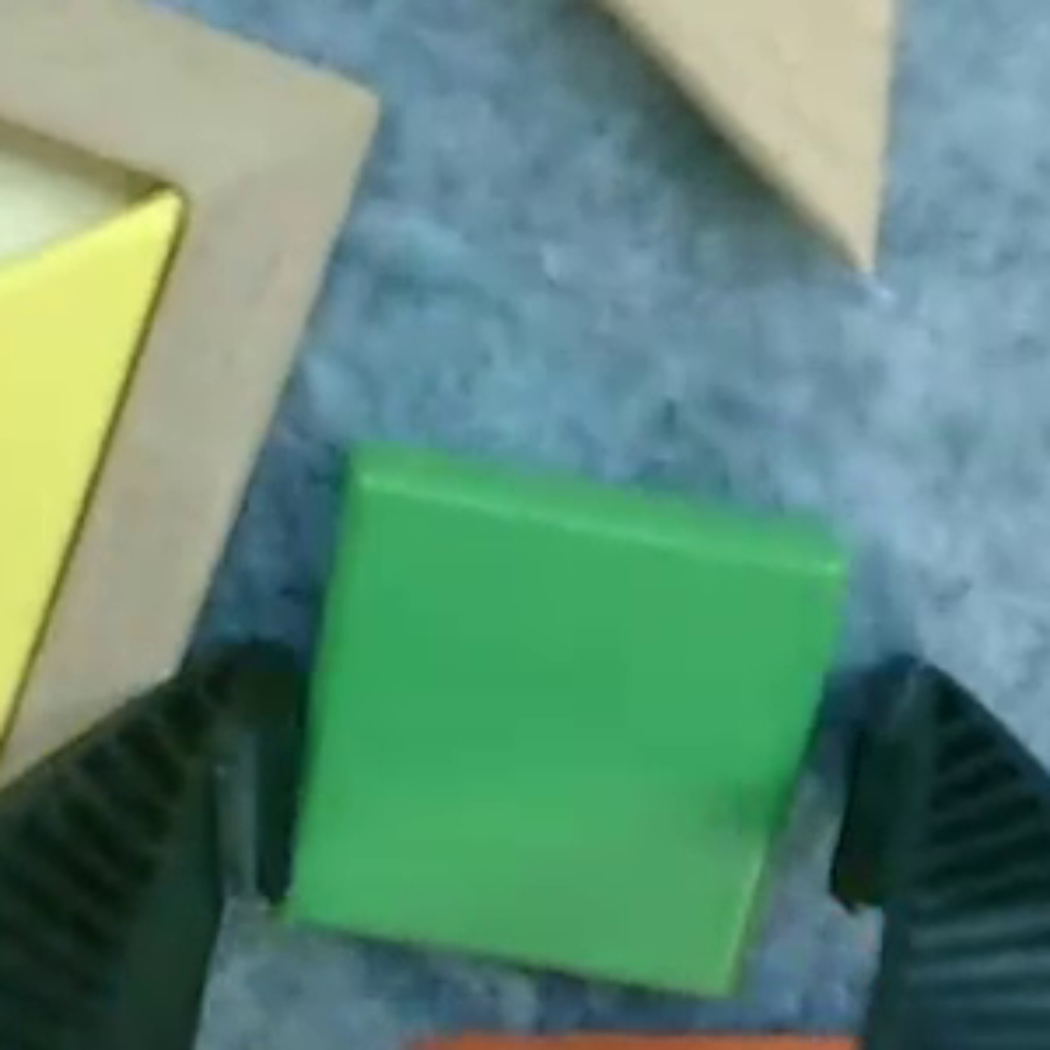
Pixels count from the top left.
<question>Could a parallel gripper set to 2.1in close around the green square?</question>
<answer>Yep.</answer>
